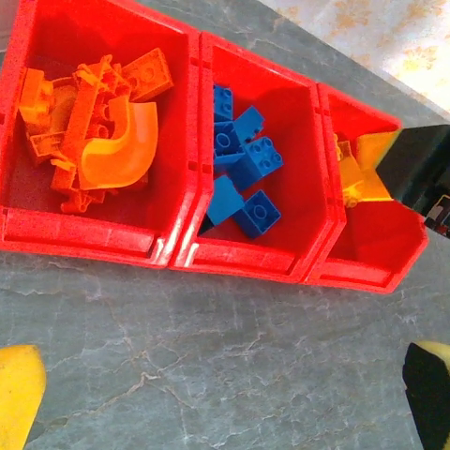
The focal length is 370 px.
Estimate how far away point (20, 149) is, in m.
0.255
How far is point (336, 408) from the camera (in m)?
0.331
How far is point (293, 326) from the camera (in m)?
0.337
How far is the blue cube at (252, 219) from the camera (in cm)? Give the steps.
Actual size: about 3.7 cm
Endpoints: (242, 228), (272, 203)
Size in the image = sqrt((272 - 242)^2 + (228 - 203)^2) = 39 px
Distance = focal length * actual size / size in the image = 370 * 3.7 / 39 = 35.1 cm
